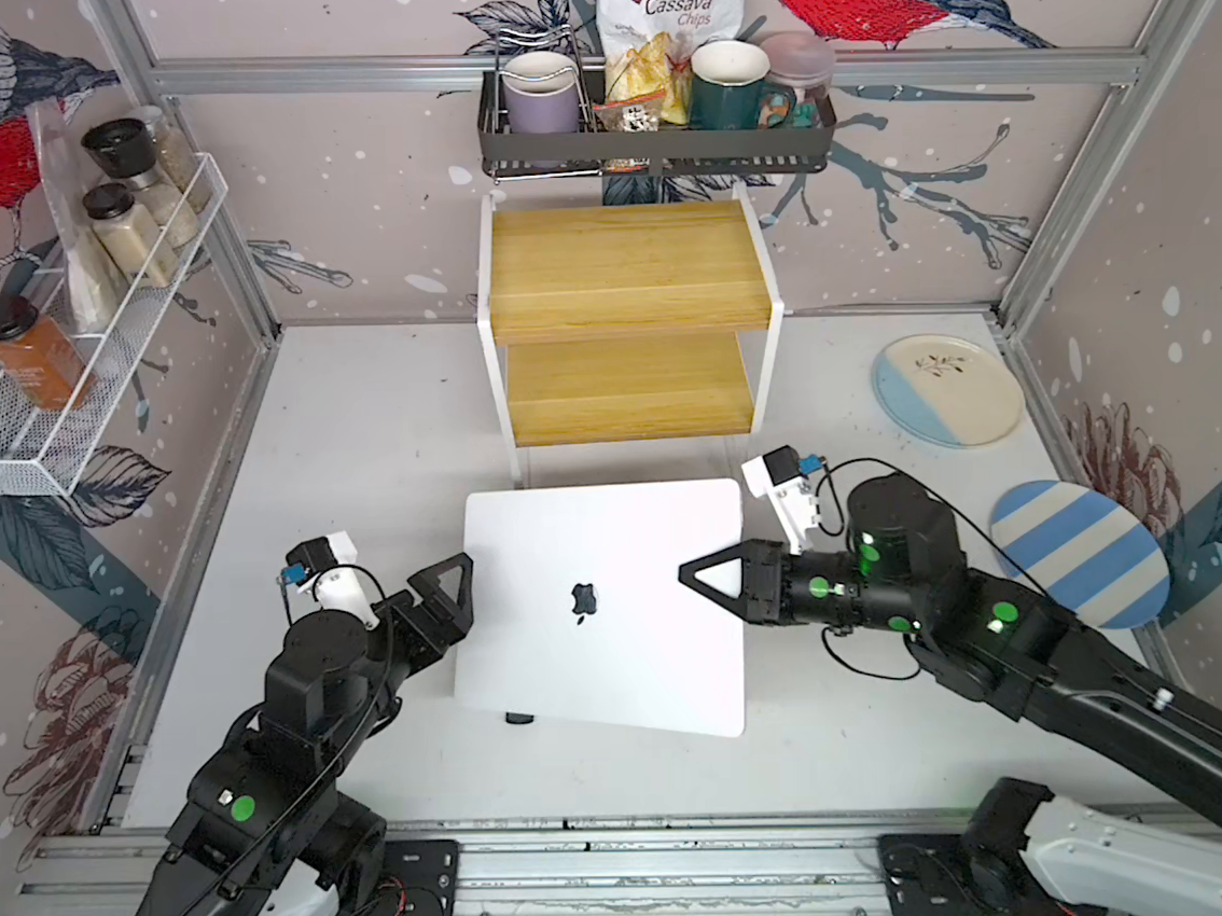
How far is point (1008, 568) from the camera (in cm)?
95.0
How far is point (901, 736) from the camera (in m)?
0.83
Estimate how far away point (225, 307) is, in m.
1.18
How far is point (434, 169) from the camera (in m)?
1.10
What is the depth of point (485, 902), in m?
0.74
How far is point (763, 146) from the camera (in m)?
0.89
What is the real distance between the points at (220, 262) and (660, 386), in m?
0.69
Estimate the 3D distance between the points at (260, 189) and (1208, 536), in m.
1.26
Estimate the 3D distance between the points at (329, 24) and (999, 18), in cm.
80.2
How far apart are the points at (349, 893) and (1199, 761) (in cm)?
63.0
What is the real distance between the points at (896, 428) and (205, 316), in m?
0.99
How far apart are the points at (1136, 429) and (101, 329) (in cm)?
118.2
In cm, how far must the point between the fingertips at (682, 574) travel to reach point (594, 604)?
9.7
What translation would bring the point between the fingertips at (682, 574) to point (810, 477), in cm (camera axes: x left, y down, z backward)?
-10.9, -8.8, 1.9
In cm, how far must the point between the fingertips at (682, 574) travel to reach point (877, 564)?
18.5
